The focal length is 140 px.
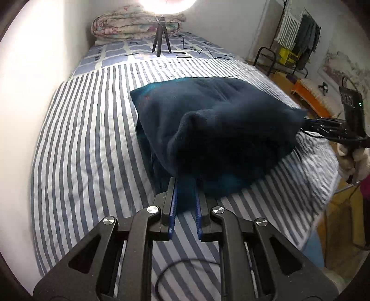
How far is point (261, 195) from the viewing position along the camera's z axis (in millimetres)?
223

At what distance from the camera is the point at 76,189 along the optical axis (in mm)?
183

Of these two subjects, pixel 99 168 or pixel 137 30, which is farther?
pixel 137 30

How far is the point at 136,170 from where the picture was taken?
0.220 meters

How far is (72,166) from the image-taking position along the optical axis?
0.668ft

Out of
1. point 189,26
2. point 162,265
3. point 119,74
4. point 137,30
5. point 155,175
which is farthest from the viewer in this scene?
point 189,26

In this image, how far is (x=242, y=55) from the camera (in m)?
1.887

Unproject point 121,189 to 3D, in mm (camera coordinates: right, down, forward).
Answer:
(-97, 63, 199)

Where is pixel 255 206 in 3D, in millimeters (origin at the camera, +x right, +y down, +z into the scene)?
(122, 102, 210)

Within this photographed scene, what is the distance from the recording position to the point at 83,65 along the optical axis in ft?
1.575

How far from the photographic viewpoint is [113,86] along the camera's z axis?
363mm

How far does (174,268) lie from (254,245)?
15.2 centimetres

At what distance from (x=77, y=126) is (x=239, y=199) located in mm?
365

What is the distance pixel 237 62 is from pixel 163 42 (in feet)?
1.801

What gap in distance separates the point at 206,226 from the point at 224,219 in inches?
0.40

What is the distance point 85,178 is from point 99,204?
0.175 ft

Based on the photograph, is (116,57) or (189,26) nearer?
(116,57)

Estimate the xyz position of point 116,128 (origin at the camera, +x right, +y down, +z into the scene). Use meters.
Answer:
(-0.140, -0.040, 0.267)

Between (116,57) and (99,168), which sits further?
(116,57)

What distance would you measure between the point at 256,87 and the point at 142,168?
544 millimetres

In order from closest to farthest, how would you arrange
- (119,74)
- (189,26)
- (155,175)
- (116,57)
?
(155,175) < (119,74) < (116,57) < (189,26)

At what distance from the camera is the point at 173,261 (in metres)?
0.149

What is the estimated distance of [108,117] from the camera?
0.281 m
